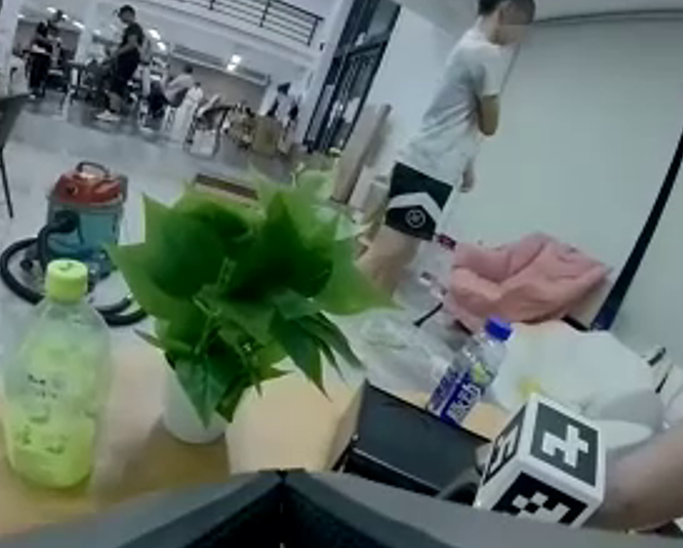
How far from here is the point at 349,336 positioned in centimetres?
191.8

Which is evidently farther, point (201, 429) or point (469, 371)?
point (469, 371)

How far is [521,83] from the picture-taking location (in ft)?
9.89

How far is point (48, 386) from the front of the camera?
8.32 inches

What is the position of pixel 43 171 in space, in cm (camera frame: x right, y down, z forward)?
(-227.6, -83.8, 235.7)

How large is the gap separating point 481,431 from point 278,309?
0.56m

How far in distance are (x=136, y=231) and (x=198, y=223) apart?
82.93 inches

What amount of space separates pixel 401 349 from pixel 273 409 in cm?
160.8

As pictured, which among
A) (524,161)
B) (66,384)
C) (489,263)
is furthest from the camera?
(524,161)

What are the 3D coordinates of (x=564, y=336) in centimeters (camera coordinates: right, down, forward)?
(116.2, 31.2, 187.1)

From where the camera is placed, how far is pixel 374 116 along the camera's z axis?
4369 mm

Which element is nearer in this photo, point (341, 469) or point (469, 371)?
point (341, 469)

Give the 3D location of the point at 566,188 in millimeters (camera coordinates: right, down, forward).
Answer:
(1574, -591, 2504)

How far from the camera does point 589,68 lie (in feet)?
8.00

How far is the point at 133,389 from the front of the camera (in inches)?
16.15

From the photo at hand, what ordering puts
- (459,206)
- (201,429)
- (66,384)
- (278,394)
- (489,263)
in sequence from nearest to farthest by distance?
1. (66,384)
2. (201,429)
3. (278,394)
4. (489,263)
5. (459,206)

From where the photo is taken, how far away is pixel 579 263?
215.6 cm

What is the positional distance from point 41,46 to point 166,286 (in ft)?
19.51

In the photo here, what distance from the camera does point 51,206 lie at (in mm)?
1180

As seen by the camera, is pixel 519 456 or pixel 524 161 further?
pixel 524 161

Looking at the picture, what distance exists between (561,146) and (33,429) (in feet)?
10.47

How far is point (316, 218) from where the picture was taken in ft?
0.98

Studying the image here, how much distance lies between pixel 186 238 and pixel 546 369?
6.527 ft
